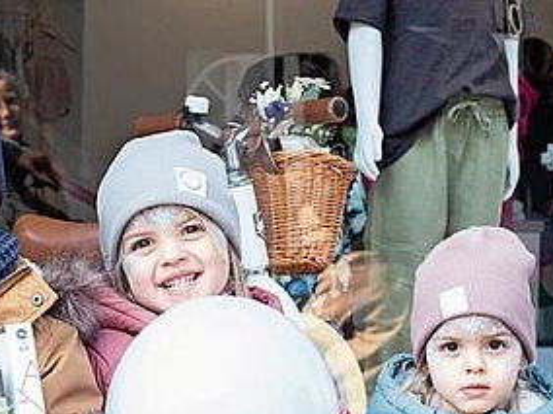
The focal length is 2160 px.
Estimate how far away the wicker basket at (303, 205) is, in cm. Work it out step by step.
Opposite edges: (303, 150), (303, 274)
Real span ≈ 28.5 cm
Apparent span = 274 - 150 = 124 px
Depth = focal length · real span / apparent span = 2160 · 28.5 / 124 = 496.5 cm
